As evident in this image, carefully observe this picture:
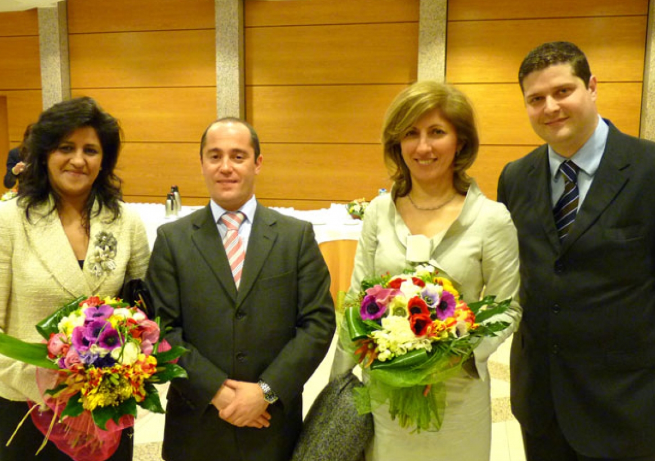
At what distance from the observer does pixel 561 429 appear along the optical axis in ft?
6.14

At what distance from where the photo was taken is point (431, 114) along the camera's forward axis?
1747 millimetres

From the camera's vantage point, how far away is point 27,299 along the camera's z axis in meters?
1.79

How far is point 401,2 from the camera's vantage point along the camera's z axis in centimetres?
734

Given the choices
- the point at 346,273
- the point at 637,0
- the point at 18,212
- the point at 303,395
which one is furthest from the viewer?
the point at 637,0

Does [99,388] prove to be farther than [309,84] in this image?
No

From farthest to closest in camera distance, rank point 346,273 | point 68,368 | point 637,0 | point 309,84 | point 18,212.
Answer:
1. point 309,84
2. point 637,0
3. point 346,273
4. point 18,212
5. point 68,368

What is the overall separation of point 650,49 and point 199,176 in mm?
6063

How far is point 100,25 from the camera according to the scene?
8.32 meters

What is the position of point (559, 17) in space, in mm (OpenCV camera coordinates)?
(2848, -2609, 6875)

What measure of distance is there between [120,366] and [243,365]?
453 mm

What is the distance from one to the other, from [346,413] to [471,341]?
1.62ft

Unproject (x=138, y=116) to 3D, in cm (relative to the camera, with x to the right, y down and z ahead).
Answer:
(-283, -170, 840)

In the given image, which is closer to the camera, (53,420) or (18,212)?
(53,420)

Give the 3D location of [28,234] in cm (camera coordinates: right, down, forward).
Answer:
(-97, 1, 182)

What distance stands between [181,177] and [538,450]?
718 cm

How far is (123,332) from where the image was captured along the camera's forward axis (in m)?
1.54

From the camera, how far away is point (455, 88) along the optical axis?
5.96 feet

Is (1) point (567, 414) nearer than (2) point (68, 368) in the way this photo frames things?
No

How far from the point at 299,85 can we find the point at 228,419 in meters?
6.62

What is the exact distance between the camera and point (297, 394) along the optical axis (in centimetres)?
186

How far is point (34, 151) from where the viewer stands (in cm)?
185

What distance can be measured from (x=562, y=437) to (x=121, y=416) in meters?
1.44
